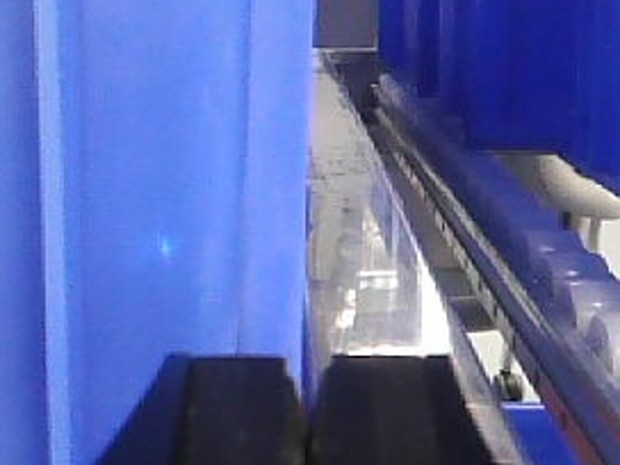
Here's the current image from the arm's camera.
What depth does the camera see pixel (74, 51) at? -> 7 inches
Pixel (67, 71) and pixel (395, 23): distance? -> 28 inches
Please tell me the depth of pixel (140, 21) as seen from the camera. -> 7 inches
